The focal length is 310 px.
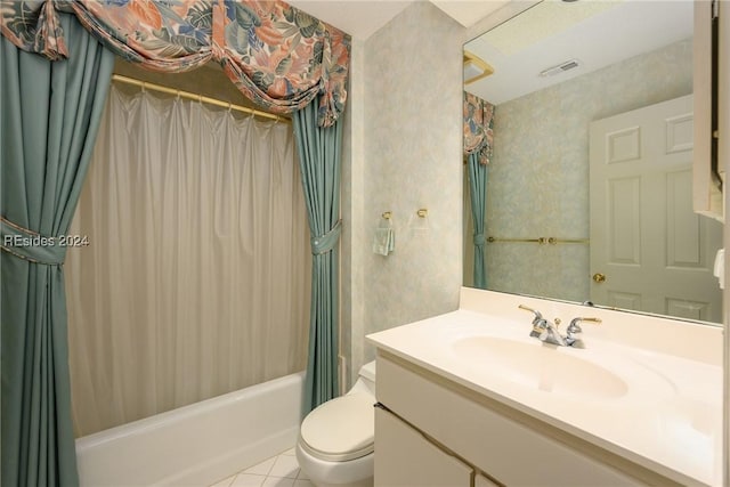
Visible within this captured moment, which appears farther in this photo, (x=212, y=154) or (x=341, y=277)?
(x=341, y=277)

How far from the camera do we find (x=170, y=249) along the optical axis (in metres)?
1.50

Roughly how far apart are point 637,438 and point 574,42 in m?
1.16

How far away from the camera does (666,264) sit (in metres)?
0.85

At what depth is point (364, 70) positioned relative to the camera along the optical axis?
6.11 feet

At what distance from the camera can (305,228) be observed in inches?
75.4

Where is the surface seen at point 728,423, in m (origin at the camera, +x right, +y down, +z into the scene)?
(0.44, 0.22, 0.37)

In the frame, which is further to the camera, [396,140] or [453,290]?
[396,140]

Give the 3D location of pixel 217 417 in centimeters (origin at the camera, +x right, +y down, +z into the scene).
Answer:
(-74, 87, 152)

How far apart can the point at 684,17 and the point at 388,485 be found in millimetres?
1556

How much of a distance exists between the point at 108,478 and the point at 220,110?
174 centimetres

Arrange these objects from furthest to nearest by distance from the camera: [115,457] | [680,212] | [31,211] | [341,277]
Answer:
[341,277]
[115,457]
[31,211]
[680,212]

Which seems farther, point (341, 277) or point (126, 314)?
point (341, 277)

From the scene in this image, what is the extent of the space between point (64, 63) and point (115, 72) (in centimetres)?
31

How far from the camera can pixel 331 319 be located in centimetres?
181

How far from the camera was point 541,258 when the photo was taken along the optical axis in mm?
1133

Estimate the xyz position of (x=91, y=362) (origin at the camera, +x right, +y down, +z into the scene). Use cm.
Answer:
(-119, 52, 133)

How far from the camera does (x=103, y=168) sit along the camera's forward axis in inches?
53.0

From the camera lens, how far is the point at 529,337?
3.29 ft

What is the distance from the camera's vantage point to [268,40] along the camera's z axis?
1498 millimetres

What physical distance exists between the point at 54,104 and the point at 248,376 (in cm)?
148

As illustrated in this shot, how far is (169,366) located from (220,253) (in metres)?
0.60

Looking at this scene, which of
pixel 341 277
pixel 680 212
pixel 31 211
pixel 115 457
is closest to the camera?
pixel 680 212
